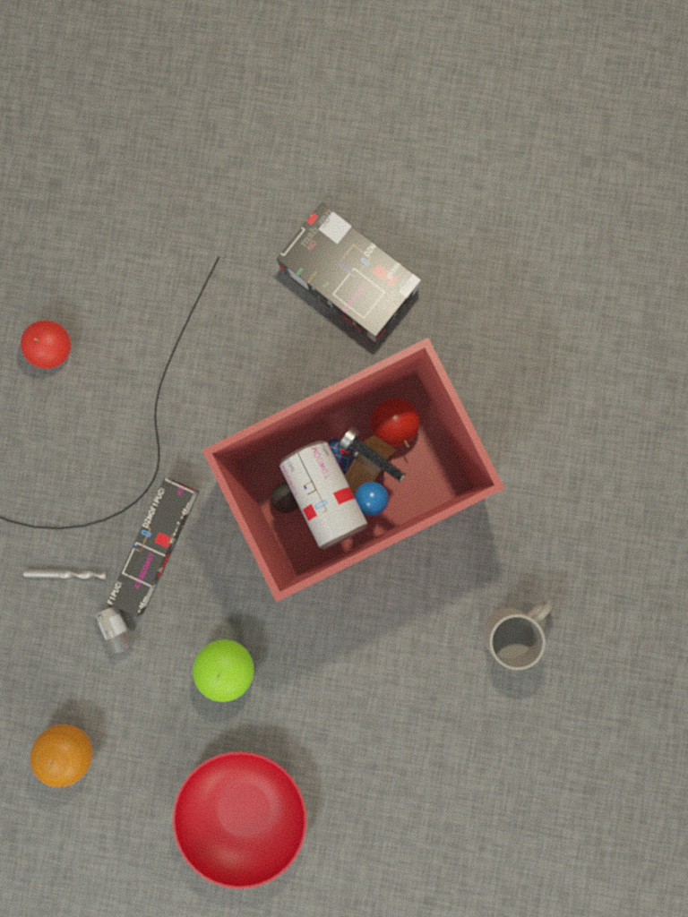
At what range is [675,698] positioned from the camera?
129.9cm

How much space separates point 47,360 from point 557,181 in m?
0.76

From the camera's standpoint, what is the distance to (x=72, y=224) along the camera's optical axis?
1354mm

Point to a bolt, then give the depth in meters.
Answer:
(369,453), 1.171 meters

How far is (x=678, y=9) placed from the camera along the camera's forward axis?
4.406 feet

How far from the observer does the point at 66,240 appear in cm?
135.3

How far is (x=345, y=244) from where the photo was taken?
1277 mm

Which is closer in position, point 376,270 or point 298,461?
point 298,461

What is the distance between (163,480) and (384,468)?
32.4 centimetres

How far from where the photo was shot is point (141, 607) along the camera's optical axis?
4.236ft

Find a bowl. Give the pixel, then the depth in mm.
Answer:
(239, 819), 1305 mm

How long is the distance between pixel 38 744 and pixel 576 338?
0.93 m

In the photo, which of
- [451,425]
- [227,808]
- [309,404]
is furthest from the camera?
[227,808]

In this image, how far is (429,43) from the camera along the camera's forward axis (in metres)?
1.35

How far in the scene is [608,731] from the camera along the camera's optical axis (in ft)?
4.26

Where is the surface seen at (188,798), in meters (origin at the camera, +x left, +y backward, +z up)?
(0.214, -1.289, -0.468)

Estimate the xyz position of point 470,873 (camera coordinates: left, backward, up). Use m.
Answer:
(-0.176, -1.296, -0.575)

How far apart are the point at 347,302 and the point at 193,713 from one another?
2.011ft

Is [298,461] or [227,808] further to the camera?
[227,808]
